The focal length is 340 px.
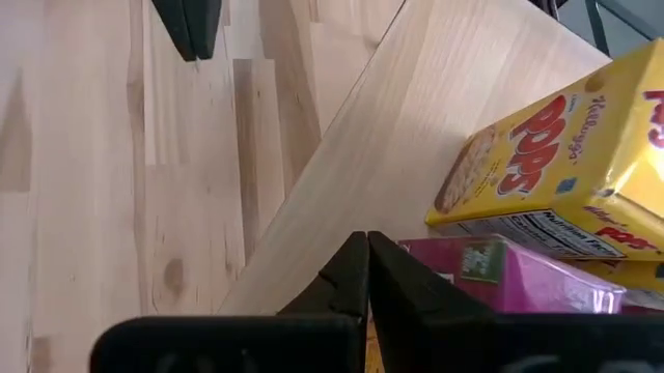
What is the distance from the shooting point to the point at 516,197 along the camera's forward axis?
0.142 m

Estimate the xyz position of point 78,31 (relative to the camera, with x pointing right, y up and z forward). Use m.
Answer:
(-0.259, 0.155, 0.332)

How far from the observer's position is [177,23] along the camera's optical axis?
0.297 ft

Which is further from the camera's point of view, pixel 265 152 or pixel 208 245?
pixel 265 152

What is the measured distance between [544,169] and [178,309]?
12.34 inches

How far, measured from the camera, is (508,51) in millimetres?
261

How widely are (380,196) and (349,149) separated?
3.6 centimetres

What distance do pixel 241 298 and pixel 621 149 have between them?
18.4 cm

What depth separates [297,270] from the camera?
19.8cm

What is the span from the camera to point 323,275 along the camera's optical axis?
7.4cm

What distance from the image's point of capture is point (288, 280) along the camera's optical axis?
19.7 cm

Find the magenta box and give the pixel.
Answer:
(508, 280)

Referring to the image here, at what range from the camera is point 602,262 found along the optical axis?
0.141 metres

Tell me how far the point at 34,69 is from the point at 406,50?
346 millimetres

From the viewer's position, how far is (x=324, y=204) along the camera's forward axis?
0.209 metres

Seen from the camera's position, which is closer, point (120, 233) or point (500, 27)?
point (500, 27)

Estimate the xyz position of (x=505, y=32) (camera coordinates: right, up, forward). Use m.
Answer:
(0.132, 0.122, 0.264)

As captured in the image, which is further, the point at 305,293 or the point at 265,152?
the point at 265,152
